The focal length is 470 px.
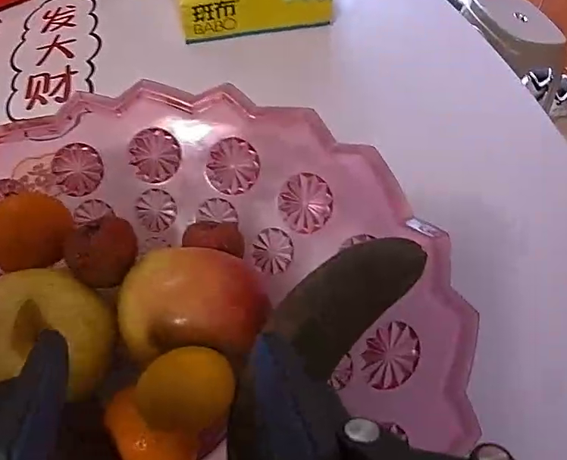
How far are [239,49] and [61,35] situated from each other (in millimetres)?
172

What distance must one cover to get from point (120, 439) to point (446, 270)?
0.476 ft

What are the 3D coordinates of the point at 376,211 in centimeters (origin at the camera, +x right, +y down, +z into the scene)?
(4.3, -0.8, 20.9)

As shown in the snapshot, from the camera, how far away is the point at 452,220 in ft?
0.93

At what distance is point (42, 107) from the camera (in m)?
0.31

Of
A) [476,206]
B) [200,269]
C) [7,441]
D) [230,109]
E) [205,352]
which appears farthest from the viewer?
[476,206]

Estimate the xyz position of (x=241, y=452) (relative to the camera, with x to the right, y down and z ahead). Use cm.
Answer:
(-1.0, 7.3, 14.0)

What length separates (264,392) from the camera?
104mm

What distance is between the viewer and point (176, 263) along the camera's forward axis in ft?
0.59

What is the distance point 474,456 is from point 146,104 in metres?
0.22

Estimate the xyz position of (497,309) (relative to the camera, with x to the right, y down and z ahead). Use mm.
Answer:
(130, 46, 253)

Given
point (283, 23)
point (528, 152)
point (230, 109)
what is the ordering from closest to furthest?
point (230, 109) → point (528, 152) → point (283, 23)

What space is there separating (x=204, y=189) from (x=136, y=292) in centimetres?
8.2

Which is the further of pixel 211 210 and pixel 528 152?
pixel 528 152

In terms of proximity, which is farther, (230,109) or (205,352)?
(230,109)

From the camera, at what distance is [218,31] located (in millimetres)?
357

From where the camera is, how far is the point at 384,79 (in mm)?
352

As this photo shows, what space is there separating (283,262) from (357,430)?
14.8 cm

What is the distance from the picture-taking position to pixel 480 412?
0.22 meters

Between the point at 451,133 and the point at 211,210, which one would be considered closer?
the point at 211,210

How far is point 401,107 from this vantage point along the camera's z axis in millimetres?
336

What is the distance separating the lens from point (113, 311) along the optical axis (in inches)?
7.22

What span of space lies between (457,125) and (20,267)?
0.31m
